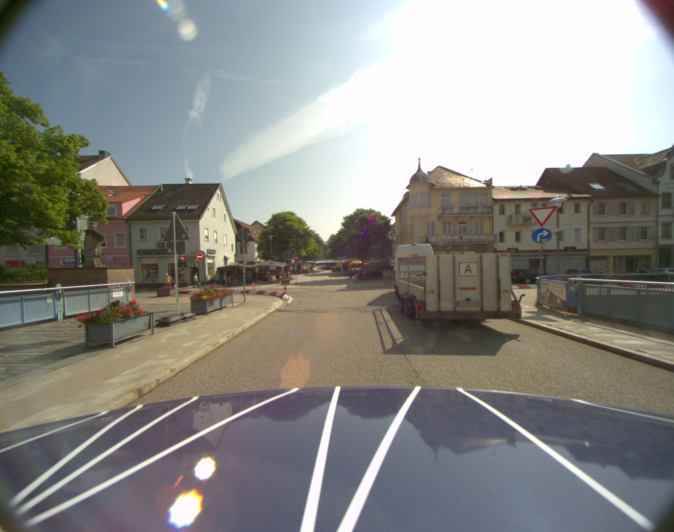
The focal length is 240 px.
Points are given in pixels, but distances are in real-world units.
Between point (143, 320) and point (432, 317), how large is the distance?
6403 mm

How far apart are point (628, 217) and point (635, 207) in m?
1.44

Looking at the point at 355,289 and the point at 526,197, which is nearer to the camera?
the point at 355,289

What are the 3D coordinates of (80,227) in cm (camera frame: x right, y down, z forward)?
(-1684, -270, 1545)

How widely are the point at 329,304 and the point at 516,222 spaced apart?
25.9 metres

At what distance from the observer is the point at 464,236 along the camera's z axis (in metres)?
25.3

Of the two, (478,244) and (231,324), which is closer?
(231,324)

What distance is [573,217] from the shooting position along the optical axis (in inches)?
1066

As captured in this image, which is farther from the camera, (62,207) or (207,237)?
(207,237)

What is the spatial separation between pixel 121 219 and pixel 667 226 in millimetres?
61948

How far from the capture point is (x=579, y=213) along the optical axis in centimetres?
2729

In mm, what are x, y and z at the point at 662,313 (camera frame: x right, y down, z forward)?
(6399, 876, 4668)

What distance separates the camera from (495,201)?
26577mm

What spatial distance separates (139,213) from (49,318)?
25813 millimetres

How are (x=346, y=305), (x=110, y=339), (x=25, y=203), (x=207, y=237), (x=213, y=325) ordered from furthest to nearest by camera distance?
(x=207, y=237), (x=25, y=203), (x=346, y=305), (x=213, y=325), (x=110, y=339)

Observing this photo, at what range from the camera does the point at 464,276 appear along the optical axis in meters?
5.21

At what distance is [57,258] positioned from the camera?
2613cm

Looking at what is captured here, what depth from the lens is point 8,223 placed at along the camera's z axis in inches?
422

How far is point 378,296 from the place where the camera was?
13668 millimetres

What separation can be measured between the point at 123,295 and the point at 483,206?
30564 millimetres

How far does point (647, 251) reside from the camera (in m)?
27.3

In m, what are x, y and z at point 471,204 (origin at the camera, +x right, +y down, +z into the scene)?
(15.17, -7.34, 27.02)

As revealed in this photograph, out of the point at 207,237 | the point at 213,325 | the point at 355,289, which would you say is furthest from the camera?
the point at 207,237
